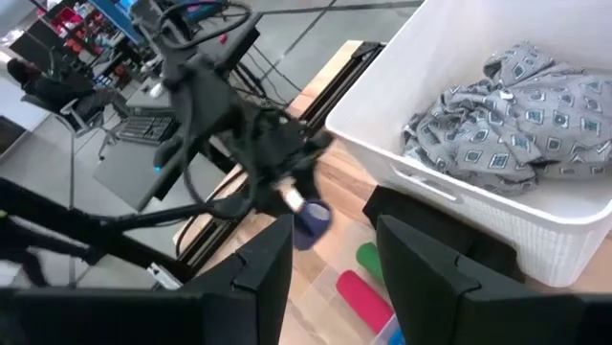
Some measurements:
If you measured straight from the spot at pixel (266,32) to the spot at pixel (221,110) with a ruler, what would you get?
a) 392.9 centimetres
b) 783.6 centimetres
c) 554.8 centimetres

a

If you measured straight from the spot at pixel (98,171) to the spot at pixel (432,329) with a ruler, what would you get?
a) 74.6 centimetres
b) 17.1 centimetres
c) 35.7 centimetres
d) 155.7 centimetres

d

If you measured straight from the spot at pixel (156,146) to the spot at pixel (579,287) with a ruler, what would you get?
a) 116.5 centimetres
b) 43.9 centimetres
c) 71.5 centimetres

a

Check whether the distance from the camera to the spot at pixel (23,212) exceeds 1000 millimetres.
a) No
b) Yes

a

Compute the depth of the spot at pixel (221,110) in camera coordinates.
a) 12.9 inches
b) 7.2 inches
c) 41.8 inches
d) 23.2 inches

a

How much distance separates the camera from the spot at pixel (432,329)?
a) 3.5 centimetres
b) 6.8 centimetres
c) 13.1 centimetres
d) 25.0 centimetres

b

